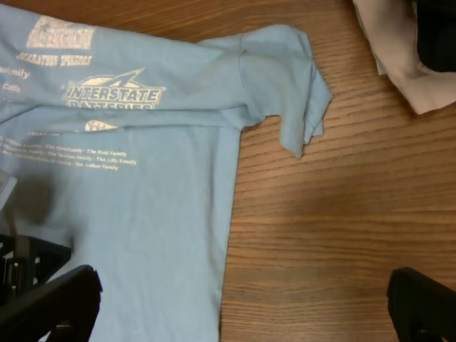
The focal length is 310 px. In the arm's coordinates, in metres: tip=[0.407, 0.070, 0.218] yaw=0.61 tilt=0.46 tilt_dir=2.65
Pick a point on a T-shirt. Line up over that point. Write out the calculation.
T-shirt: at (105, 112)
Going straight down, the gripper lands at: (292, 199)
Offset right in the picture ≈ -0.218 m
Offset up in the picture ≈ 0.094 m
Picture right, in the arm's axes = (cos(yaw), sin(yaw)) = (cos(0.61), sin(0.61)) = (0.820, 0.573)
Picture up, in the arm's axes = (-sin(yaw), cos(yaw)) = (-0.573, 0.820)
Move = offset right × picture right + offset up × picture up = -0.218 × (0.820, 0.573) + 0.094 × (-0.573, 0.820) = (-0.233, -0.048) m
Goal = tip + move = (0.407, 0.070) + (-0.233, -0.048) = (0.174, 0.022) m
Distance to move = √((-0.233)² + (-0.048)²) = 0.238 m
Already lined up (within 0.02 m)? 0.238 ≥ 0.02, so no
